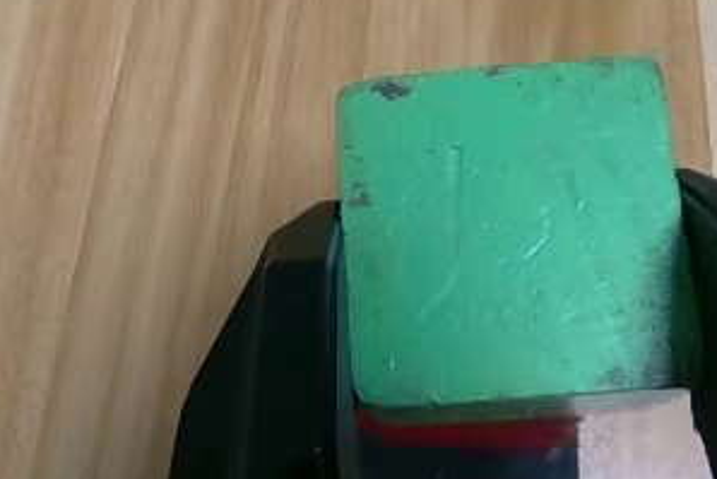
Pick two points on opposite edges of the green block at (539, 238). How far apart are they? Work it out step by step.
Real size ≈ 4.1 cm
Endpoints: (344, 255), (680, 227)
Size in pixels = √((680 - 344)² + (255 - 227)²) = 337 px
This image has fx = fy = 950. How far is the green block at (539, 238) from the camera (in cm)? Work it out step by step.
Distance from the camera = focal length · real size / size in pixels = 950 · 4.1 / 337 = 11.6 cm
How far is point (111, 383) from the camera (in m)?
0.193
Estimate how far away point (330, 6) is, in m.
0.238
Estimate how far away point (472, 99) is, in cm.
12.2
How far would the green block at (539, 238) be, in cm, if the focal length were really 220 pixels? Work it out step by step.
Distance from the camera = focal length · real size / size in pixels = 220 · 4.1 / 337 = 2.7 cm
